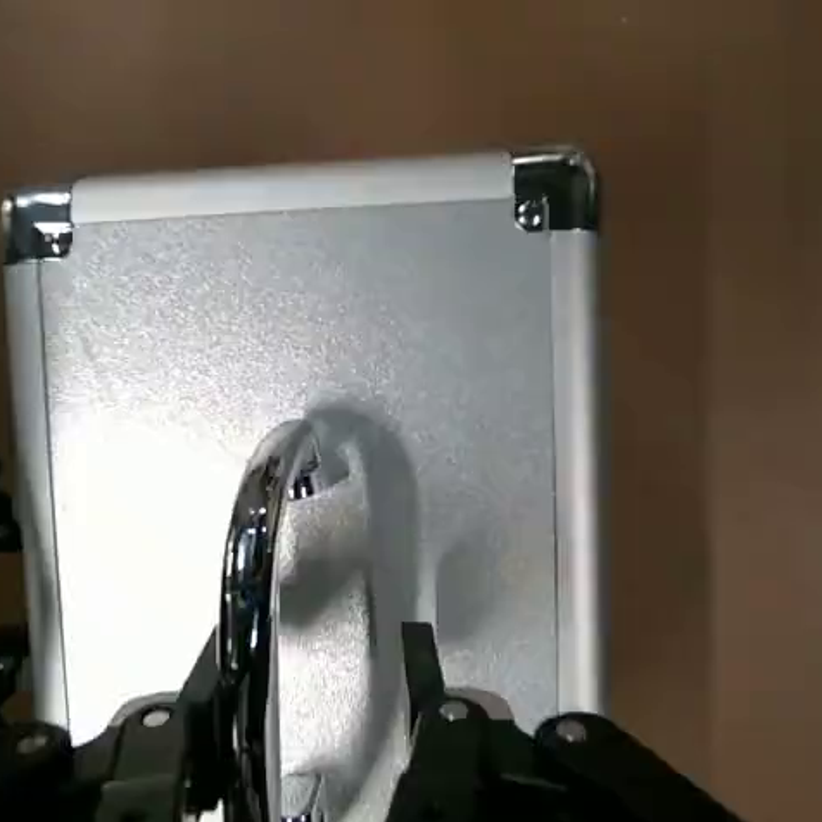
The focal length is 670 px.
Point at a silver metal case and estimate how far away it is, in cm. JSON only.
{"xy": [399, 303], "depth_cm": 17.1}
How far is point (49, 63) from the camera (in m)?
0.330
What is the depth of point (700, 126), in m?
0.305
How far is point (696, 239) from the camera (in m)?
0.308
